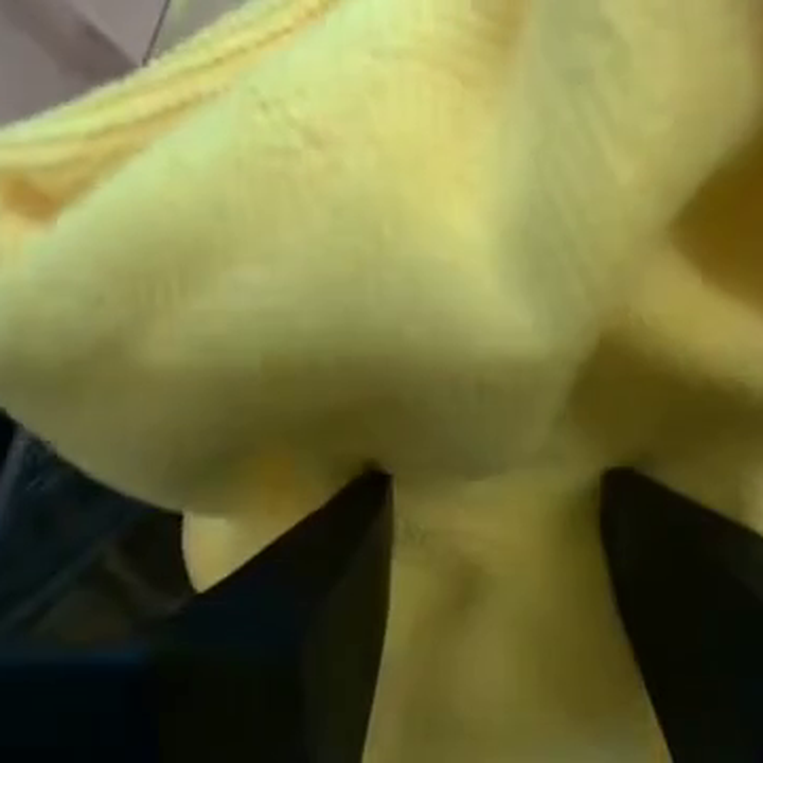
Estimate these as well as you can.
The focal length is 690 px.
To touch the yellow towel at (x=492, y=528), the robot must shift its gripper 0.3 centimeters to the left, 0.3 centimeters down and 0.4 centimeters back.
